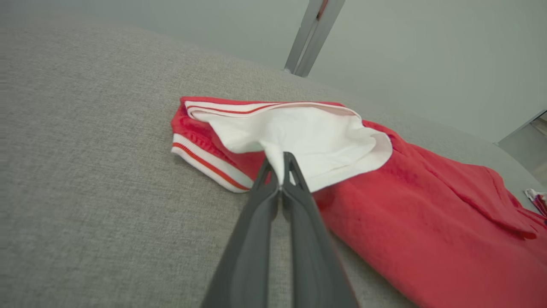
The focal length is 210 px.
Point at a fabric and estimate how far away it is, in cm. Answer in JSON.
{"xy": [340, 150], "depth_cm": 15.1}
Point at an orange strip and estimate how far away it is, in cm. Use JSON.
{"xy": [177, 144], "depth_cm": 14.4}
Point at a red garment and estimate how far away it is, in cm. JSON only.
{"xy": [426, 214], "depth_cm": 16.5}
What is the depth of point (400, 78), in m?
0.64
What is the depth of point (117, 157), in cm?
13.4
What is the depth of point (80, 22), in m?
0.23
